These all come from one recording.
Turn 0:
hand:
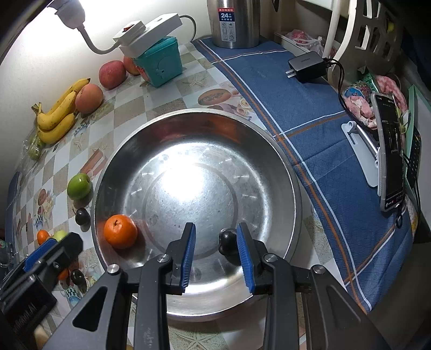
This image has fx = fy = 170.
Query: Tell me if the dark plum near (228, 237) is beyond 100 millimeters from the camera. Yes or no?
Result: Yes
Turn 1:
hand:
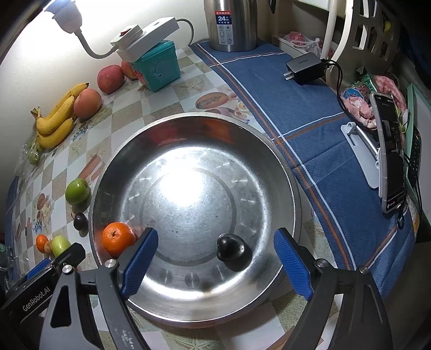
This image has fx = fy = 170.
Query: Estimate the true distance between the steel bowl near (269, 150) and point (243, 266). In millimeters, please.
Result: 120 millimeters
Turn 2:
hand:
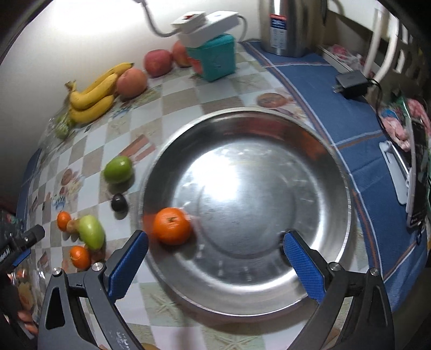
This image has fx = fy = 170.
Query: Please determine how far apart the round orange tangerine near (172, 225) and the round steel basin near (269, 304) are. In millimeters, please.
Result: 121 millimeters
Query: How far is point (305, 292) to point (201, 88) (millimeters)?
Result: 335 millimeters
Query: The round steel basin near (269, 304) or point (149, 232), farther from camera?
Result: Point (149, 232)
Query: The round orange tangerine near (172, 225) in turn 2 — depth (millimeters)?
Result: 150 millimeters
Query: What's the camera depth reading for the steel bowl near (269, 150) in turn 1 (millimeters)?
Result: 159 millimeters
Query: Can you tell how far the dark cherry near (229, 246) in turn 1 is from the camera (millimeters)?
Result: 142 millimeters
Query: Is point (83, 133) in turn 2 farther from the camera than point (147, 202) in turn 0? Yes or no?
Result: Yes
